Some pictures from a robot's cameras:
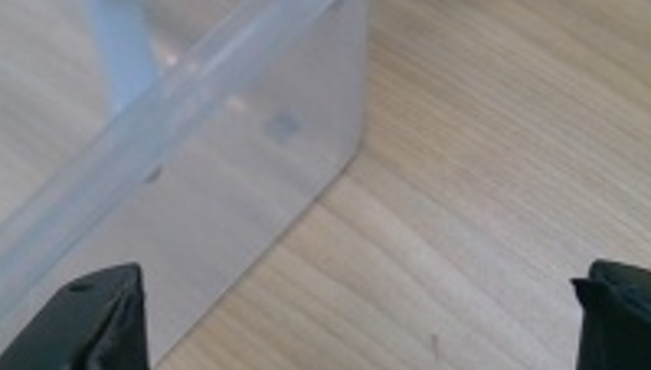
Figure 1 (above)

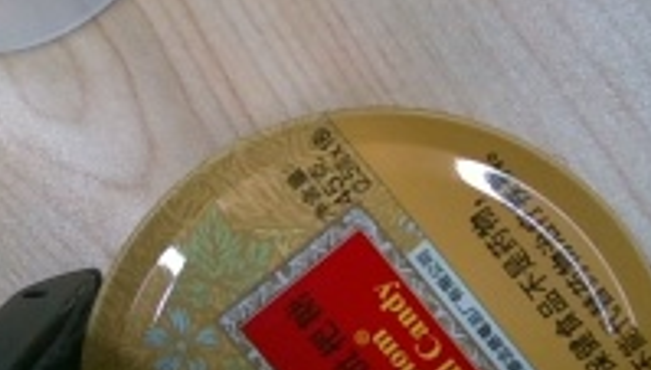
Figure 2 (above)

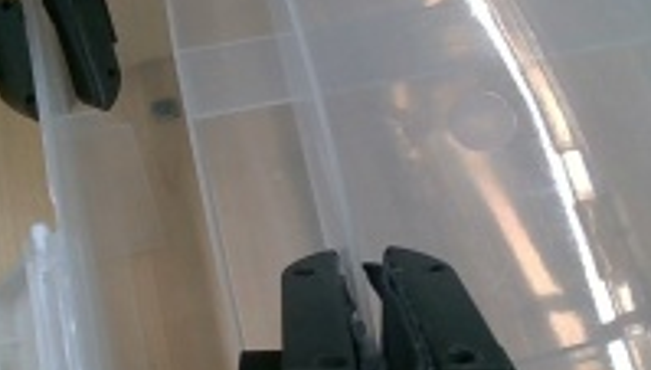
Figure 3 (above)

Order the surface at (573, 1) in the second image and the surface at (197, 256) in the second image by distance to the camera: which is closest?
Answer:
That's the surface at (197, 256) in the second image.
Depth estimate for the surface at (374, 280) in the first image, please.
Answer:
22.4 cm, roughly.
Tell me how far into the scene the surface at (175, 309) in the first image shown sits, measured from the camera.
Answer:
It's roughly 21.7 cm from the lens.
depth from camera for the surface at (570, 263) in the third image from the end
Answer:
It's about 22.5 cm away.
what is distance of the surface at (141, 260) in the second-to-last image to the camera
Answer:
It's about 7.0 cm away.
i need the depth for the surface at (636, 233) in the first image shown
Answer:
The surface at (636, 233) in the first image shown sits about 22.9 cm away.
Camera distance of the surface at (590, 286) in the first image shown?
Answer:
Somewhere near 9.4 cm.
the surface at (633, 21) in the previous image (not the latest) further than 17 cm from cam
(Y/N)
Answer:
N
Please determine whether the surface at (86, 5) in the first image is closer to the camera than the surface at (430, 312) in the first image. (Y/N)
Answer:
N
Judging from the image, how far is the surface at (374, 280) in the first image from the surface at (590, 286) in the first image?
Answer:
Straight line: 13.2 cm.
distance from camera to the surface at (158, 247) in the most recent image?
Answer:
Close to 28.8 cm.
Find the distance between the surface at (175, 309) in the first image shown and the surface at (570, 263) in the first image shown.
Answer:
Close to 12.5 cm.
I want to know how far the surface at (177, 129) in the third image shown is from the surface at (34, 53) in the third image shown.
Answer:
roughly 10.8 cm
